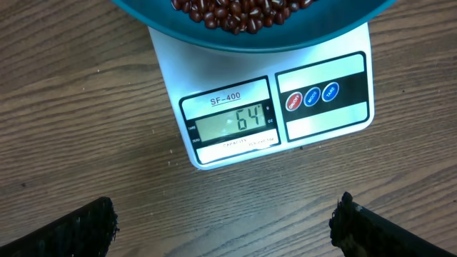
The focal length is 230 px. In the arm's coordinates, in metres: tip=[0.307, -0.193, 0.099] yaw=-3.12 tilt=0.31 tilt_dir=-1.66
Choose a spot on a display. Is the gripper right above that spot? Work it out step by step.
Display: at (241, 120)
Spot straight below the gripper: (224, 154)
Gap right in the image ≈ 0.014 m
Gap up in the image ≈ 0.028 m
Image right, in the arm's axes = (cos(yaw), sin(yaw)) = (cos(-3.12), sin(-3.12)) = (-1.000, -0.022)
Image up, in the arm's axes = (-sin(yaw), cos(yaw)) = (0.022, -1.000)
Move = gap right × image right + gap up × image up = 0.014 × (-1.000, -0.022) + 0.028 × (0.022, -1.000) = (-0.013, -0.028) m
New position = tip + move = (0.307, -0.193) + (-0.013, -0.028) = (0.294, -0.221) m
Length of the move = √((-0.013)² + (-0.028)²) = 0.031 m
Lined up (within 0.02 m)? 0.031 ≥ 0.02, so no
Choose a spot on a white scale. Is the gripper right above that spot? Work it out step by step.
White scale: at (262, 103)
Spot straight below the gripper: (224, 154)
Gap right in the image ≈ 0.029 m
Gap up in the image ≈ 0.040 m
Image right, in the arm's axes = (cos(yaw), sin(yaw)) = (cos(-3.12), sin(-3.12)) = (-1.000, -0.022)
Image up, in the arm's axes = (-sin(yaw), cos(yaw)) = (0.022, -1.000)
Move = gap right × image right + gap up × image up = 0.029 × (-1.000, -0.022) + 0.040 × (0.022, -1.000) = (-0.028, -0.041) m
New position = tip + move = (0.307, -0.193) + (-0.028, -0.041) = (0.279, -0.234) m
Length of the move = √((-0.028)² + (-0.041)²) = 0.050 m
Lined up (within 0.02 m)? 0.050 ≥ 0.02, so no
